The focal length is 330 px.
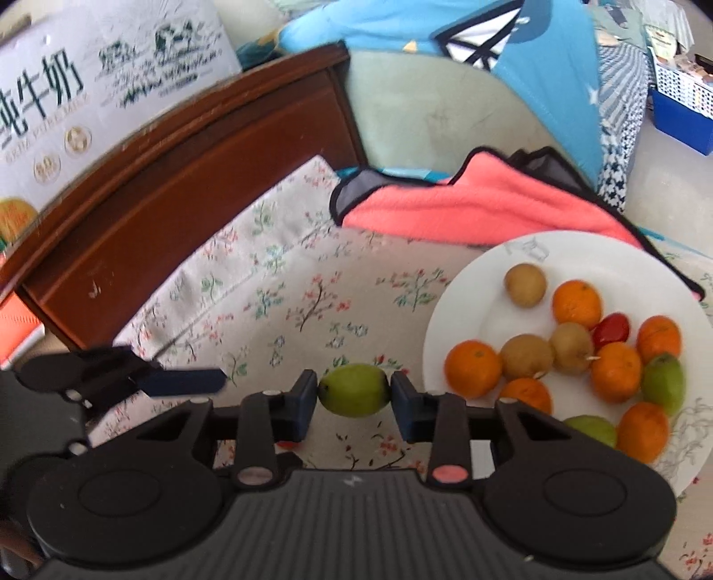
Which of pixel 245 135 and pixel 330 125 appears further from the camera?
pixel 330 125

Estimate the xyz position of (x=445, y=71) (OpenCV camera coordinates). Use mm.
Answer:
(96, -232, 268)

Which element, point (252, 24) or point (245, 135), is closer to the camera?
point (245, 135)

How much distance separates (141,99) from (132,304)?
0.730ft

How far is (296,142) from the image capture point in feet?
1.19

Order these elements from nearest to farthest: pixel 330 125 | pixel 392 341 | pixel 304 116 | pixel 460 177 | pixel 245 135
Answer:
pixel 392 341 → pixel 460 177 → pixel 245 135 → pixel 304 116 → pixel 330 125

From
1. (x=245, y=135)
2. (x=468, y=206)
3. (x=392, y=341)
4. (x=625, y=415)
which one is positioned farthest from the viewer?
(x=245, y=135)

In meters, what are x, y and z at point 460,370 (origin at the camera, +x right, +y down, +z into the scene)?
(0.054, 0.034, 0.155)

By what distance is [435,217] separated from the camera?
0.875 feet

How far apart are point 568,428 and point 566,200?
219 millimetres

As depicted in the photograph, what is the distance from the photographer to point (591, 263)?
19.2 centimetres

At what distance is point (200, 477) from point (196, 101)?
1.062 feet

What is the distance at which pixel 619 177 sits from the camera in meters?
0.28

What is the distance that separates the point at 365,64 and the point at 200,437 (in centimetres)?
41.8

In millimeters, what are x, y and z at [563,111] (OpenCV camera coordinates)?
(186, -166, 211)

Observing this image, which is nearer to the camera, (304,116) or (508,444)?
(508,444)

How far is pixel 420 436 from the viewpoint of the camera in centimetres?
9.4

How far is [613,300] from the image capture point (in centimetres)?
17.1

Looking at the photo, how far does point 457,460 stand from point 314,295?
0.22 m

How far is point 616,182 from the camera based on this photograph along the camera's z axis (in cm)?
28.9

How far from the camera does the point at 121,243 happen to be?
0.27 metres

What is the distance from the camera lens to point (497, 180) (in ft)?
0.81

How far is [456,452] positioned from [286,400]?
0.06m
